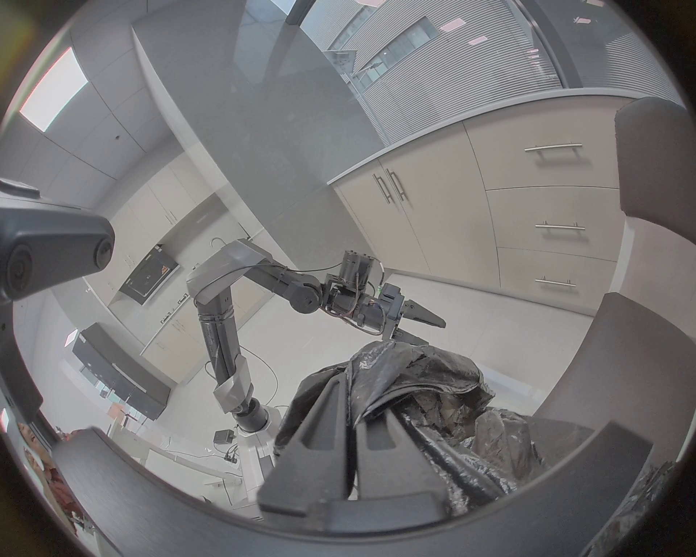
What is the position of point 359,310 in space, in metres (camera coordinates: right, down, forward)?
(0.022, 0.057, 0.335)

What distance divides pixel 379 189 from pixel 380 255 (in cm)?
50.3

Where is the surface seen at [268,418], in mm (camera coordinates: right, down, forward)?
(-220, 388, 426)

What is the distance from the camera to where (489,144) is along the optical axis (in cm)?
36.7

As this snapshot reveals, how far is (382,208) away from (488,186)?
51.4cm

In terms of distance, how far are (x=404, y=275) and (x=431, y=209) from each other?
67.2 cm

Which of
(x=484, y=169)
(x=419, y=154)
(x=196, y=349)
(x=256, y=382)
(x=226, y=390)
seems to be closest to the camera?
(x=226, y=390)

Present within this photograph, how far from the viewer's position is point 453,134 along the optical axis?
420 millimetres

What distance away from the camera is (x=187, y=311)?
1.916 m

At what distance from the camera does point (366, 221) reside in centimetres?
107.5

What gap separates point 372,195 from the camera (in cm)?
87.7

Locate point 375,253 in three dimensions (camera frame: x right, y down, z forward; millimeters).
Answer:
(199, -173, 1277)

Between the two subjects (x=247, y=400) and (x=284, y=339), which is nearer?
(x=247, y=400)

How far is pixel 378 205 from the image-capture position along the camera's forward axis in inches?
35.44

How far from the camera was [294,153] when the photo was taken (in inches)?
35.15

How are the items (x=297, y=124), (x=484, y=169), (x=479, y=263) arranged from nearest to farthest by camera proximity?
(x=484, y=169), (x=479, y=263), (x=297, y=124)

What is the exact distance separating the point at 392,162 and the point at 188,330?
2.810m

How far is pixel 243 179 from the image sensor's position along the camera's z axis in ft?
2.595

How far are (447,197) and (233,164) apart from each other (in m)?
0.971

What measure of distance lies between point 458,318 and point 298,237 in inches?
36.57

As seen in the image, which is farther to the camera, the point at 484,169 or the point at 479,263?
the point at 479,263

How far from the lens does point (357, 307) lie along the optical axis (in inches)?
13.19
